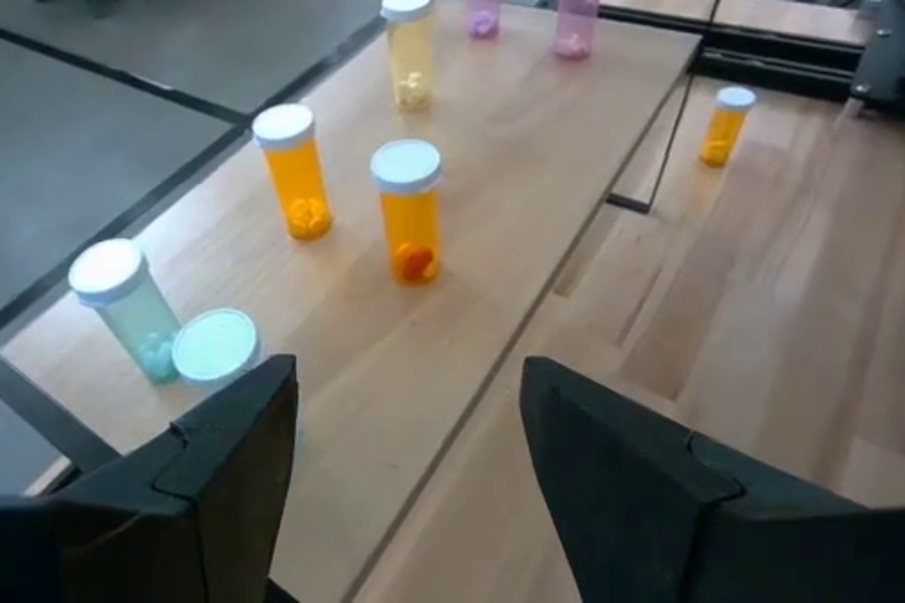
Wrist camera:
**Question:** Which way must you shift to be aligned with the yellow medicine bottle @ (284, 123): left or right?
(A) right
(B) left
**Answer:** B

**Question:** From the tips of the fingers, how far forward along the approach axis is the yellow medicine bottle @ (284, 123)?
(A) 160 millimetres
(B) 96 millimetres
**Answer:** A

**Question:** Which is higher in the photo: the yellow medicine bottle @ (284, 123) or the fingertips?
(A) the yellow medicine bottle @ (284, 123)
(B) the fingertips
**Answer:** A

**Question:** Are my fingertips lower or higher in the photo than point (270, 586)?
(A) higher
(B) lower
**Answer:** A

